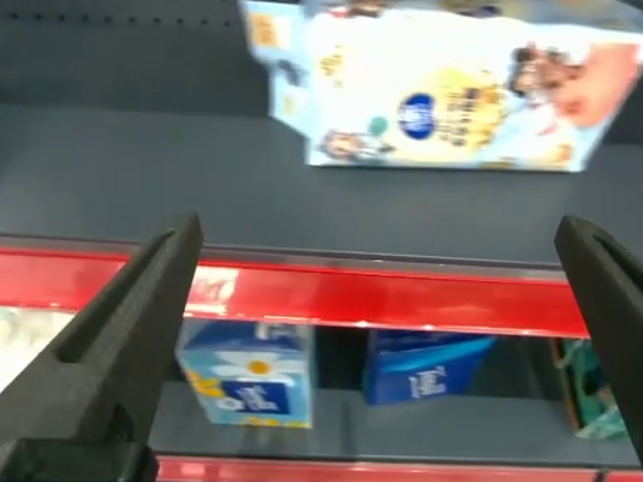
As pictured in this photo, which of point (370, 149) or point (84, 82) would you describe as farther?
point (84, 82)

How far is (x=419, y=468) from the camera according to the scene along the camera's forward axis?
587mm

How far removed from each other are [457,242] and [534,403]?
1.511ft

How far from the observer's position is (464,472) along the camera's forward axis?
58.3cm

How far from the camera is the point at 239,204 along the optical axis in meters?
0.32

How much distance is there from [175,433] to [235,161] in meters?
0.44

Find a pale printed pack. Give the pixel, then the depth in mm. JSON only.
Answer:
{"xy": [448, 82], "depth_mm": 282}

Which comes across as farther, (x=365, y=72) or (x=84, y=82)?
(x=84, y=82)

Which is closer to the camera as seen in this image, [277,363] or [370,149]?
[370,149]

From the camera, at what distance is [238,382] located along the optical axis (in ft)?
1.73

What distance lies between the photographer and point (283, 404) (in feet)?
1.86

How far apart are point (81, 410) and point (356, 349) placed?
2.101 ft

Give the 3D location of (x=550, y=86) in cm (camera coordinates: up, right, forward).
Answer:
(9.6, 14.3, 28.2)

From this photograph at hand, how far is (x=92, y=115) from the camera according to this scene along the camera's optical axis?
1.258ft

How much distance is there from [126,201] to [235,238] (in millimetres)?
83

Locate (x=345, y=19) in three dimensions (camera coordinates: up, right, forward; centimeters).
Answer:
(12.6, 1.4, 26.3)

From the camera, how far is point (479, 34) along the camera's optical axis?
0.26 metres

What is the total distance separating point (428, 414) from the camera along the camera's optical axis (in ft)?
2.06
